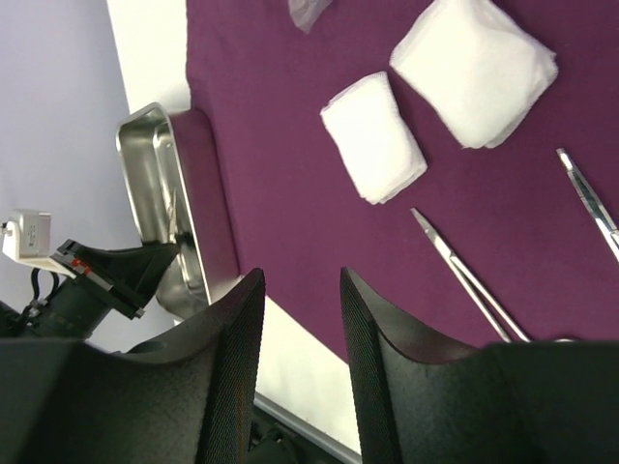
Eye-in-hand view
Input: The spot at pixel (246, 327) is how far from the camera?
Output: 10.5 cm
Input: The spot at pixel (331, 368) is how far from the camera?
Output: 33.1 cm
Input: The spot at pixel (415, 107) is how far from the camera?
Output: 21.5 cm
